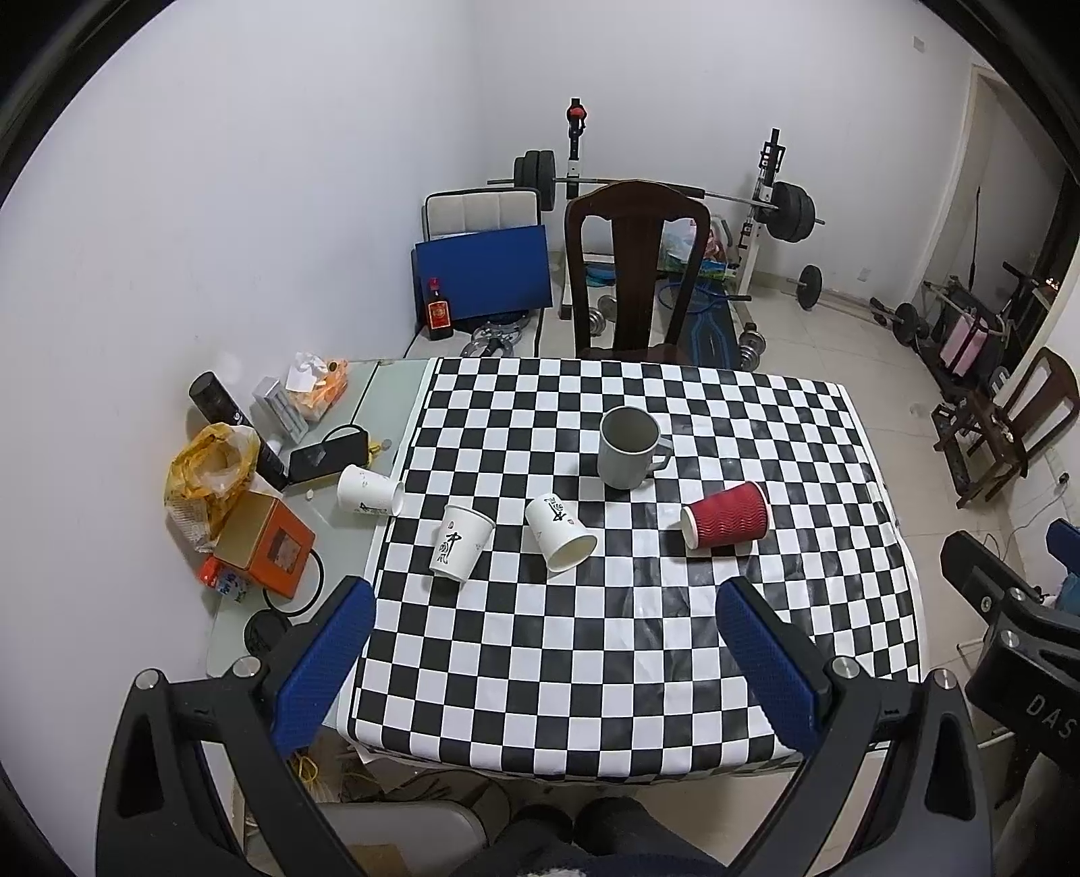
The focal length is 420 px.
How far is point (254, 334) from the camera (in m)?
0.57
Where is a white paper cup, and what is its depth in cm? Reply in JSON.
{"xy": [564, 540], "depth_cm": 49.7}
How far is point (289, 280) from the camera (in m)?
0.64
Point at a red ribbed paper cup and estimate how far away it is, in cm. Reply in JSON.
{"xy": [733, 516], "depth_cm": 50.6}
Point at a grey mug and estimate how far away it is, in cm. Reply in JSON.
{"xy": [632, 461], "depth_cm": 55.4}
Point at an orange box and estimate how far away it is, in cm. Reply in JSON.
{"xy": [264, 540], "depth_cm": 46.0}
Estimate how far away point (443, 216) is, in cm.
123.4
